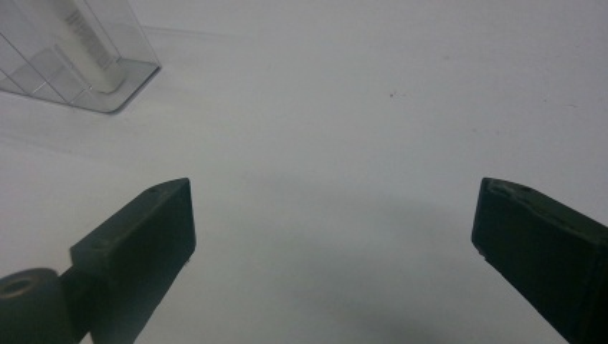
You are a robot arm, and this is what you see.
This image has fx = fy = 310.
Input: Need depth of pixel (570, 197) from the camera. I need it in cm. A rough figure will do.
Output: 15
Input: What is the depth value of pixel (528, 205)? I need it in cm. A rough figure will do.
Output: 7
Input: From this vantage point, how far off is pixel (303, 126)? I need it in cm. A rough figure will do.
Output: 19
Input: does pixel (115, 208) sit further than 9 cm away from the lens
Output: Yes
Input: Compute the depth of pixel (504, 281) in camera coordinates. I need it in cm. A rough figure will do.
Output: 13
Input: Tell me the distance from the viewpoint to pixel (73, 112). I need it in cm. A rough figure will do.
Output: 22
